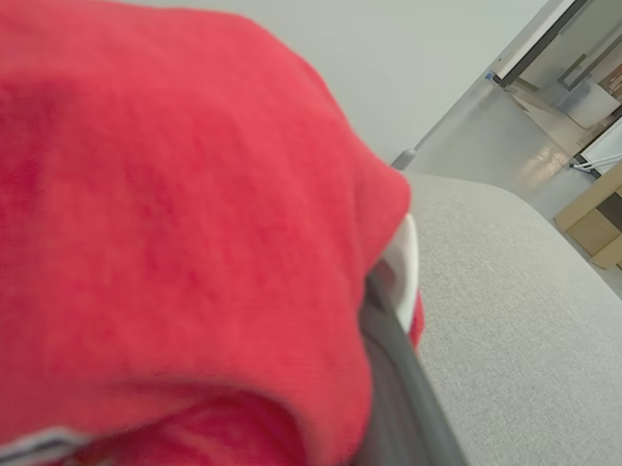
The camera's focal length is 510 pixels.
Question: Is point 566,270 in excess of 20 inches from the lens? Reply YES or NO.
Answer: YES.

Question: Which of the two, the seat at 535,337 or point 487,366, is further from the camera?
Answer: seat at 535,337

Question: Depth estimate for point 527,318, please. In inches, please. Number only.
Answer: 22.9

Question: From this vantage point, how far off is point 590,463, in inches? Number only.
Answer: 18.1

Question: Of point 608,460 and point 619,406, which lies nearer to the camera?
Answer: point 608,460

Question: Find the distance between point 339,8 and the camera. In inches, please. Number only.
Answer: 29.1

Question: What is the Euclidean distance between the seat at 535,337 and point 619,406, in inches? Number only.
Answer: 4.6

